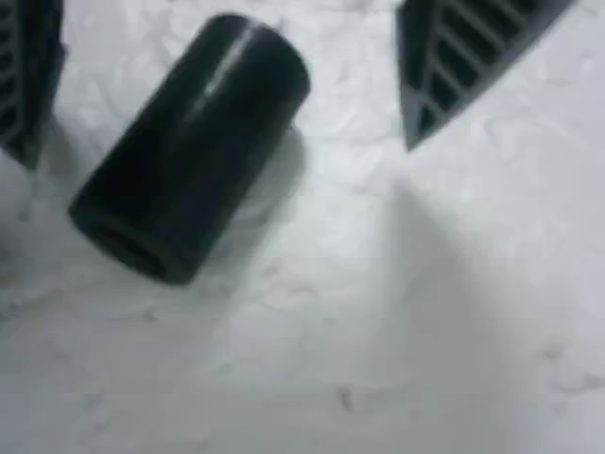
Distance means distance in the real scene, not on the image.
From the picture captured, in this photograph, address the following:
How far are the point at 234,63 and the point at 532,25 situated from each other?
6.1 centimetres

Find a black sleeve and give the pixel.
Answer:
(193, 143)

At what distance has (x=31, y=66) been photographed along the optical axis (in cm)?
9.0

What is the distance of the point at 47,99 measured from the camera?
10.2 cm

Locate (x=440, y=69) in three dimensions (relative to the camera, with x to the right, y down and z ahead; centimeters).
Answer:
(2.5, -2.7, 7.6)

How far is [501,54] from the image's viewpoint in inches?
2.58

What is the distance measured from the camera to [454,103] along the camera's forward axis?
7.9cm

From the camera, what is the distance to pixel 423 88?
0.273 ft

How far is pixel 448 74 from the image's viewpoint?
0.248ft

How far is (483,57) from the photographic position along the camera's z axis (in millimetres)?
68

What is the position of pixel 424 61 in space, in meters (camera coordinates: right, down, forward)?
(0.023, -0.029, 0.079)

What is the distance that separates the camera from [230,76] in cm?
9.8
